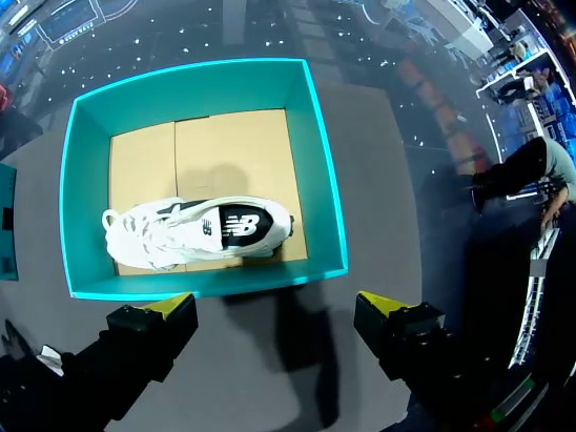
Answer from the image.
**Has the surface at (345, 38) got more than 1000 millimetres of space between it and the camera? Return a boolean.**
False

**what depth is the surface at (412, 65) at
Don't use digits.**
Five hundred thirty-four millimetres

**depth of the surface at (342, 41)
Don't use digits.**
Four hundred seventy-two millimetres

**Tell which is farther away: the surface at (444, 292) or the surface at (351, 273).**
The surface at (444, 292)

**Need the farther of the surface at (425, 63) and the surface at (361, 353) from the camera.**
The surface at (425, 63)

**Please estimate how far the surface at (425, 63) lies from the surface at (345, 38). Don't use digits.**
Three hundred fifty-two millimetres

